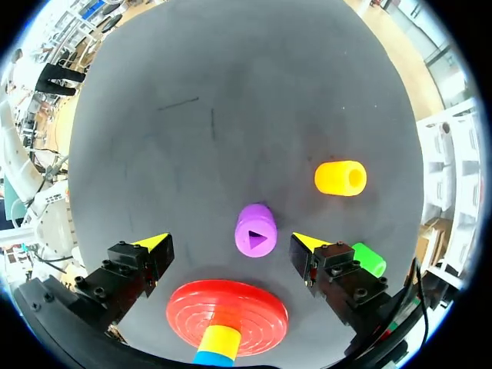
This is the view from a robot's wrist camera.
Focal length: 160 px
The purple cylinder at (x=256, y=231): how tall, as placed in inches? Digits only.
2.0

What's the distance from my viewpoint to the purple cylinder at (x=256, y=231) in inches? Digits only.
4.3

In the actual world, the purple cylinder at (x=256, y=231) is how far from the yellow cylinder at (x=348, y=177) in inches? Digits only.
3.1

